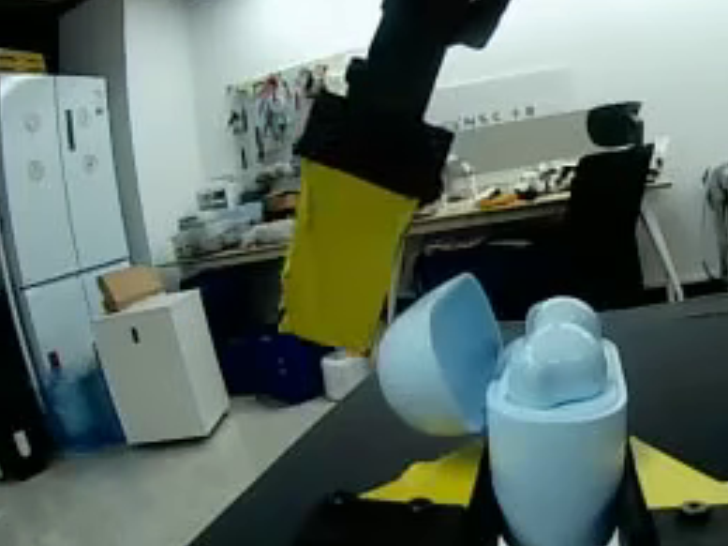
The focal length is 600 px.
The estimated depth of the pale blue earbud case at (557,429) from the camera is 9 cm.
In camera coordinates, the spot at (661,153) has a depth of 262 cm.
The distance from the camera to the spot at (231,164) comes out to 376 cm.
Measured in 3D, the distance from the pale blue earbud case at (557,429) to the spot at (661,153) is 297 cm.
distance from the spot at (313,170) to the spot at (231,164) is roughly 381 cm
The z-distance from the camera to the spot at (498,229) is 275 cm.
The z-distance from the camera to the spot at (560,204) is 235 cm.
